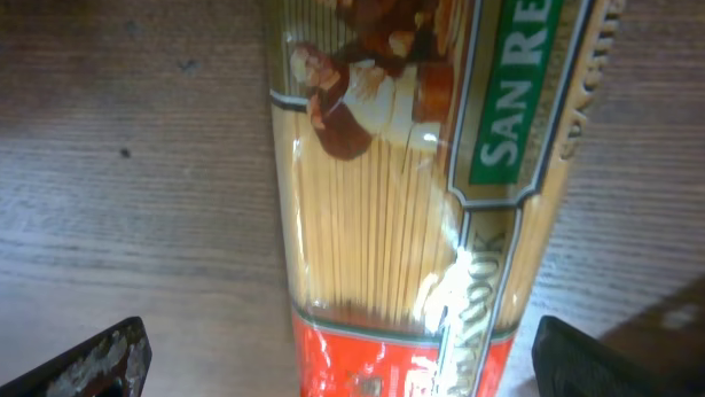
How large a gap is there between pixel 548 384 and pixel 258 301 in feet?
0.390

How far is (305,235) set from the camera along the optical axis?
0.376 ft

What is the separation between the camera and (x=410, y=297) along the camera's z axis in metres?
0.117

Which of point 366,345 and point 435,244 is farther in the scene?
point 366,345

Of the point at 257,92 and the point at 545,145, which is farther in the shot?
the point at 257,92

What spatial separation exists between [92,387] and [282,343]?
11.2 cm

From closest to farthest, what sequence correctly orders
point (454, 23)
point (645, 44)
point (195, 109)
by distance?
point (454, 23), point (645, 44), point (195, 109)

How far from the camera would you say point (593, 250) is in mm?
137

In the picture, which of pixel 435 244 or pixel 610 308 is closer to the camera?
pixel 435 244

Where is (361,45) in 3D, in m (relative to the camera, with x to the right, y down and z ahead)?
(0.002, -0.035, 0.085)

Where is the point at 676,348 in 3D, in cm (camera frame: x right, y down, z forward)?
(13.3, 6.1, 15.3)

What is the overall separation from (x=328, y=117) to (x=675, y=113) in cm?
10.5

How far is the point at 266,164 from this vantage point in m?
0.135

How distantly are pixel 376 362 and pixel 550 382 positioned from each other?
0.061 meters

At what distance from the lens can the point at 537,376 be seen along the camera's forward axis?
94 millimetres

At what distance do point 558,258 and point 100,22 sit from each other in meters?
0.180

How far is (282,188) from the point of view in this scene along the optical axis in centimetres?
11.9

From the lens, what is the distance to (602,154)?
12.1 centimetres

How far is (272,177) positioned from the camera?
0.451ft

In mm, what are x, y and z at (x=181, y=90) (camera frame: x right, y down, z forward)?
(-59, -37, 126)

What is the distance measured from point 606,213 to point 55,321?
0.851 feet

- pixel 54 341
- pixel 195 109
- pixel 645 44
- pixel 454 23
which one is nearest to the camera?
pixel 454 23

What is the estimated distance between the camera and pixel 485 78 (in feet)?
0.279
